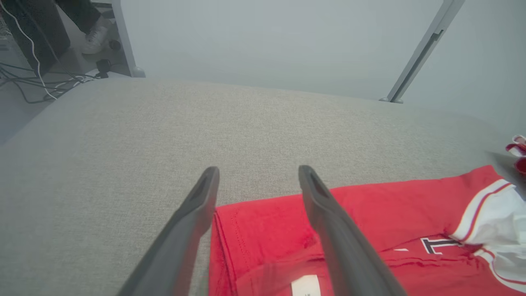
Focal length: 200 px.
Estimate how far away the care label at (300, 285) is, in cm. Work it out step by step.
Actual size ≈ 2.6 cm
Edges: (291, 285), (319, 285)
Size in pixels = 319 - 291 = 28 px
Depth = focal length × actual size / size in pixels = 200 × 2.6 / 28 = 18.6 cm
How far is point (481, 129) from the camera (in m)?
0.478
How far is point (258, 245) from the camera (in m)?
0.196
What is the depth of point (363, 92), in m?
0.801
